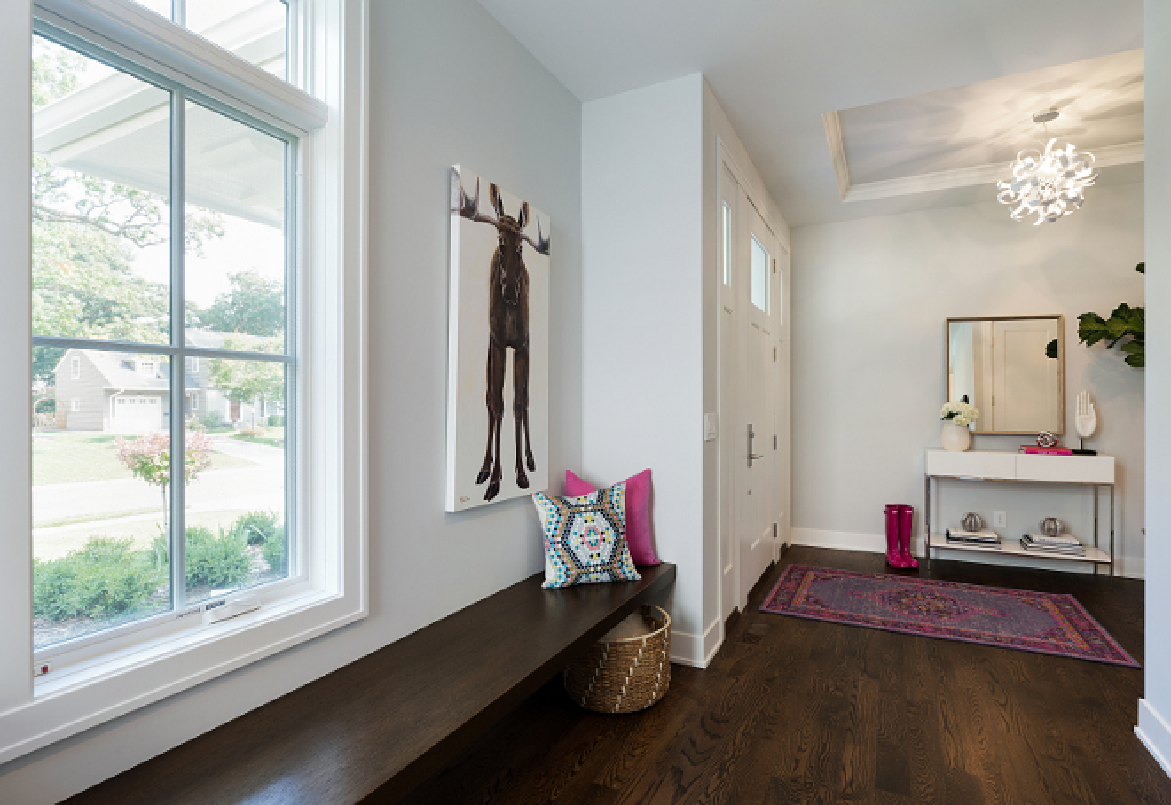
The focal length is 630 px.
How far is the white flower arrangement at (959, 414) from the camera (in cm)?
427.3
